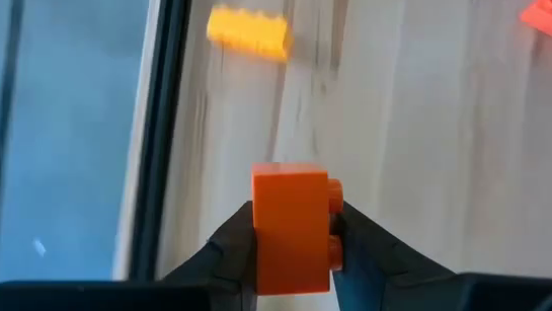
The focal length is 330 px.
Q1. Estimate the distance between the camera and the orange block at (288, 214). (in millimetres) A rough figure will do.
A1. Its depth is about 85 millimetres.

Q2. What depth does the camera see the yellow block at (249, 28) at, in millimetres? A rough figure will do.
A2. Somewhere near 256 millimetres.

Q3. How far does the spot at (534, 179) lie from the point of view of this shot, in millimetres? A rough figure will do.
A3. Estimated at 240 millimetres.

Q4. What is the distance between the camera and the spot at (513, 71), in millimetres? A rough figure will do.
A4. The depth is 245 millimetres.

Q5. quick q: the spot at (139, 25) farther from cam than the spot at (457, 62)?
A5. yes

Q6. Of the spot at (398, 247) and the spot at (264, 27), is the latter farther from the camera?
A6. yes

